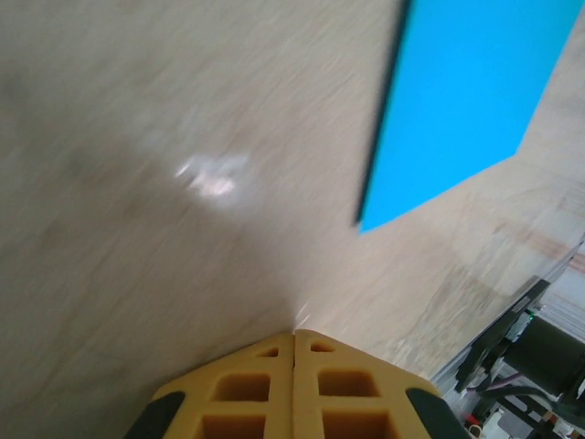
> Where along the depth axis is the spot at pixel (402, 130), counting from the camera?
Roughly 84 millimeters.
> How far is the spot at pixel (344, 56) from me, looking through this camera?
Its depth is about 62 millimeters.
> For this image, is the camera closer to the spot at pixel (191, 368) or not, when compared with the spot at pixel (505, 267)?
Yes.
> Compute the depth of the spot at pixel (529, 17) in camera coordinates.
Maybe 98 millimeters.
